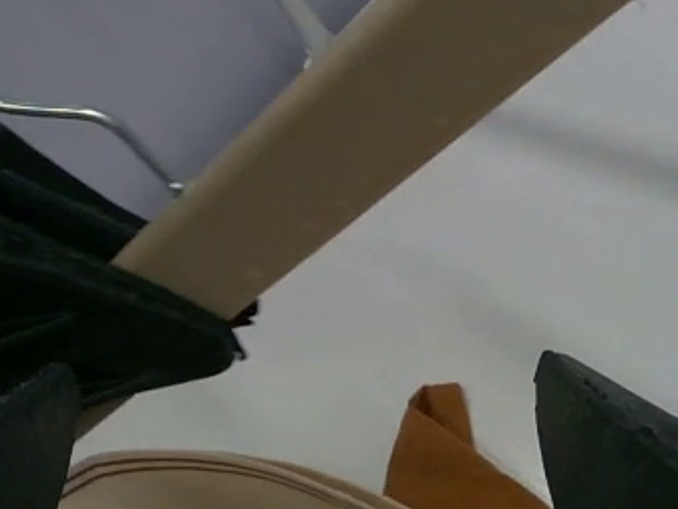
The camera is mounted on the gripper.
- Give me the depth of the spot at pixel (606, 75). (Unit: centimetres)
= 55.6
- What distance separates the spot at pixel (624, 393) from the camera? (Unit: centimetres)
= 12.1
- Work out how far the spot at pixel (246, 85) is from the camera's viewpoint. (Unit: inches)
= 31.7
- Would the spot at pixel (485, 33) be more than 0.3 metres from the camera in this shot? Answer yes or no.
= no
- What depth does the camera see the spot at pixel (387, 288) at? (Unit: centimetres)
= 54.6
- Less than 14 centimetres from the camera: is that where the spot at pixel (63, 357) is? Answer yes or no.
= no
